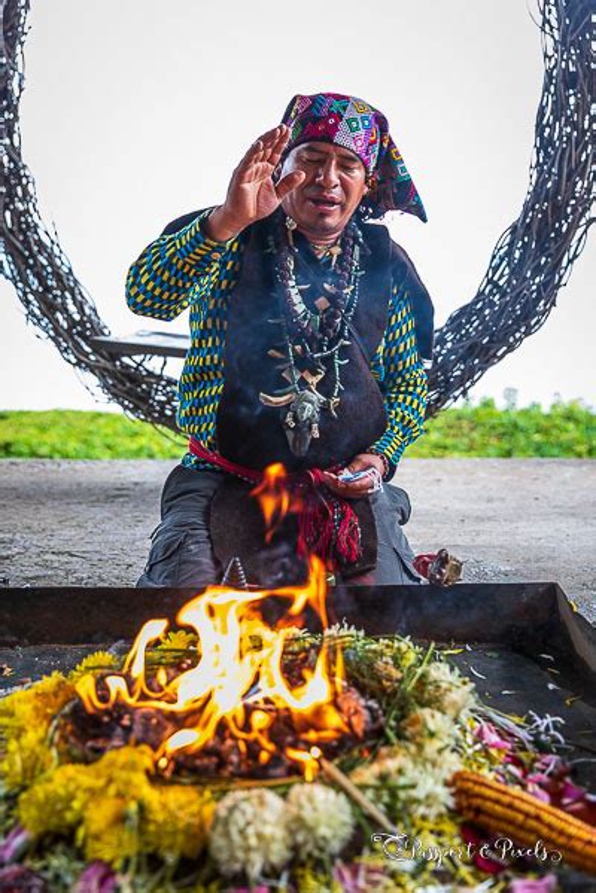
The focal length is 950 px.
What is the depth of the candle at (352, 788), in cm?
116.8
